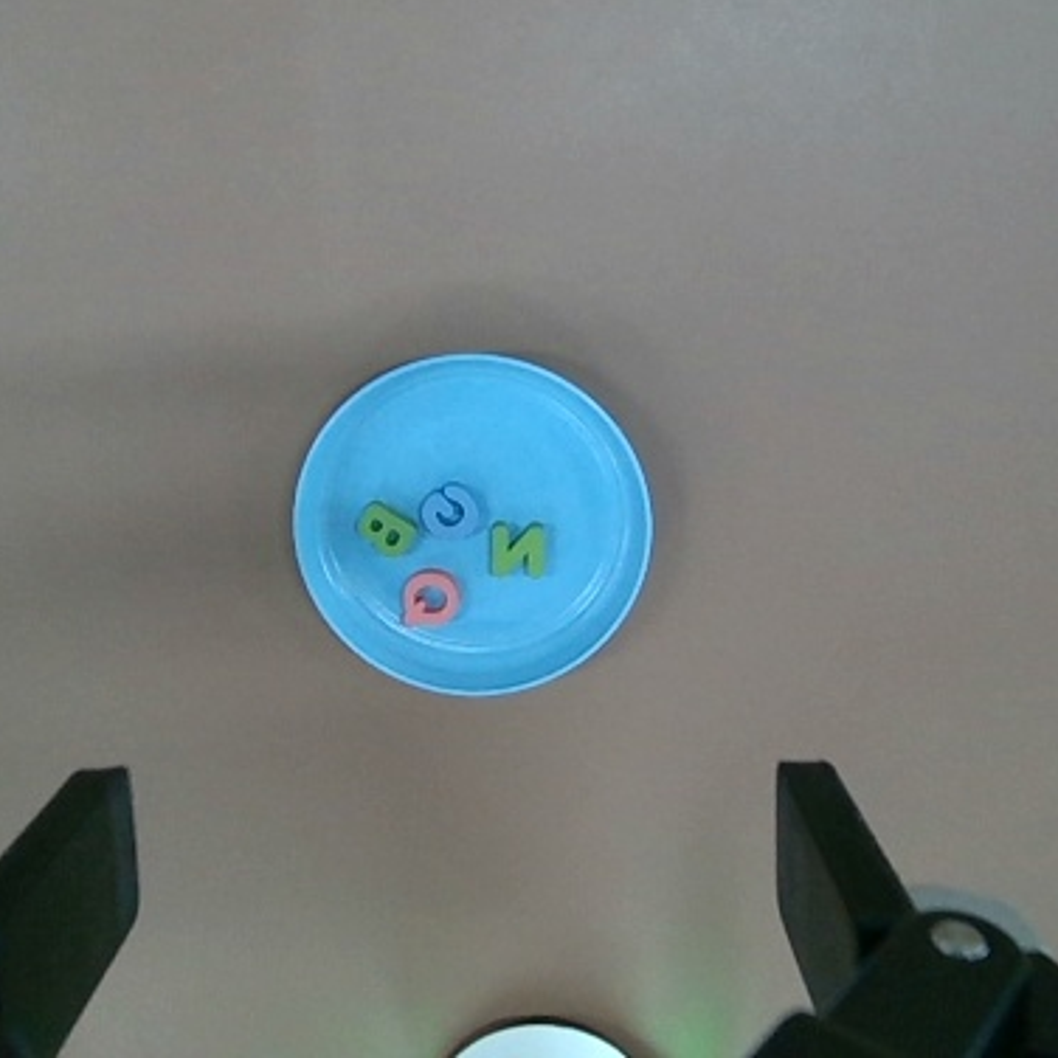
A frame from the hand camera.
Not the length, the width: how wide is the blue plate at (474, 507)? ~197 mm
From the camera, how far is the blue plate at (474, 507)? ~616 mm
